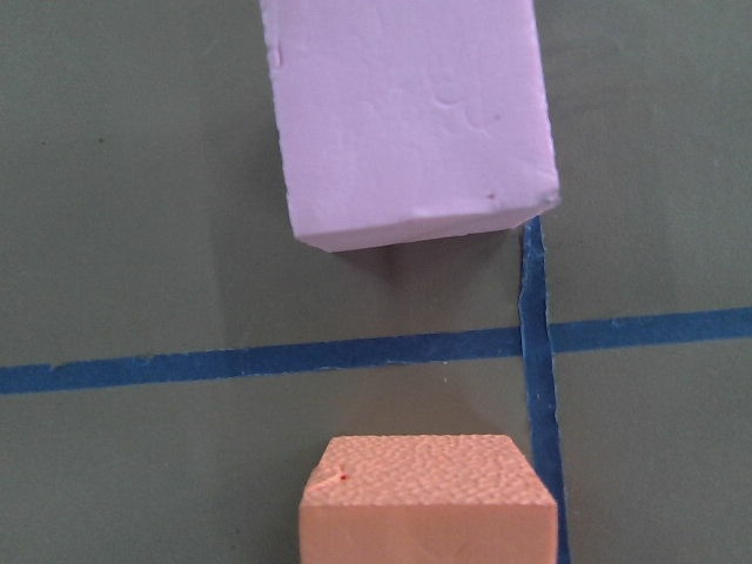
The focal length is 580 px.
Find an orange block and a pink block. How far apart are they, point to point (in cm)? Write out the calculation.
Orange block: pixel (430, 498), depth ≈ 11.5 cm
Pink block: pixel (405, 116), depth ≈ 11.6 cm
Difference in the image plane ≈ 7.7 cm
Depth difference = 11.6 − 11.5 = 0.1 cm
Distance = √(difference in the image plane² + depth difference²) = √(7.7² + 0.1²) = 7.7 cm
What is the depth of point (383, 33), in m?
0.116
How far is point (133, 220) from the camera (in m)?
0.177
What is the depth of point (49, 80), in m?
0.180
